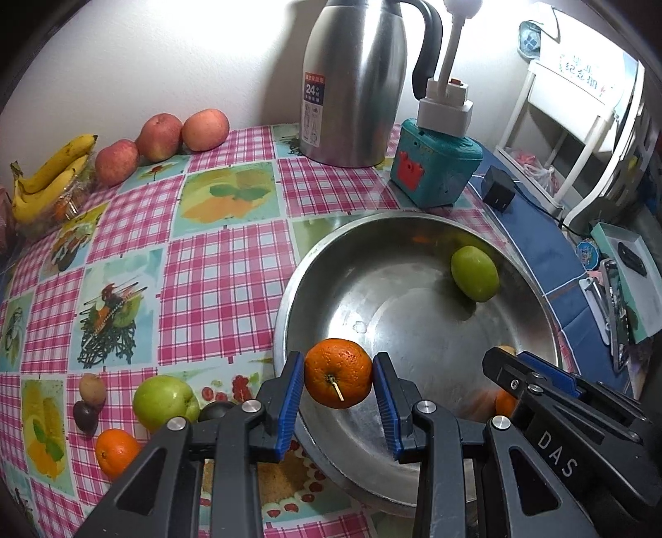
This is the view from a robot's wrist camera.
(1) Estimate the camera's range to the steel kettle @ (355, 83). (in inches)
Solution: 8.0
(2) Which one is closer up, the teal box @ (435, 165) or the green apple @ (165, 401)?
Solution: green apple
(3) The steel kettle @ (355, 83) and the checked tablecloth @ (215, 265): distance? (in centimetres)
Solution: 23.4
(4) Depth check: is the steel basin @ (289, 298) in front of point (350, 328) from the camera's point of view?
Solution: yes
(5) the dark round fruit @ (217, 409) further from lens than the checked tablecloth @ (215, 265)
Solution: no
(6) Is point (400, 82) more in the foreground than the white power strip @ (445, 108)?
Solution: no
